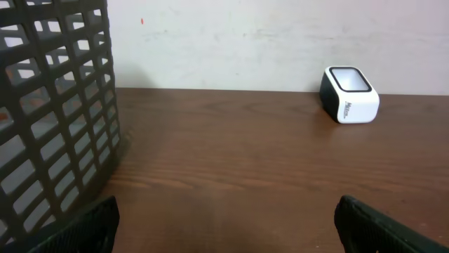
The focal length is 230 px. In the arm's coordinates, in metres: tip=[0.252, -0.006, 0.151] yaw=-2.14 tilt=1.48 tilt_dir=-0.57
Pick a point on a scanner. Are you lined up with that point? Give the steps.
Scanner: pixel (349, 94)
Where the gripper would land if it went straight down: below the picture
Gap right in the picture ≈ 0.241 m
Gap up in the picture ≈ 0.347 m
Picture right, in the arm's axes = (cos(yaw), sin(yaw)) = (cos(-2.14), sin(-2.14)) = (-0.539, -0.842)
Picture up, in the arm's axes = (-sin(yaw), cos(yaw)) = (0.842, -0.539)
Move = gap right × picture right + gap up × picture up = 0.241 × (-0.539, -0.842) + 0.347 × (0.842, -0.539) = (0.162, -0.390) m
New position = tip + move = (0.252, -0.006) + (0.162, -0.390) = (0.414, -0.396) m
Distance to move = √(0.162² + (-0.390)²) = 0.422 m
Lined up (within 0.02 m)? 0.422 ≥ 0.02, so no
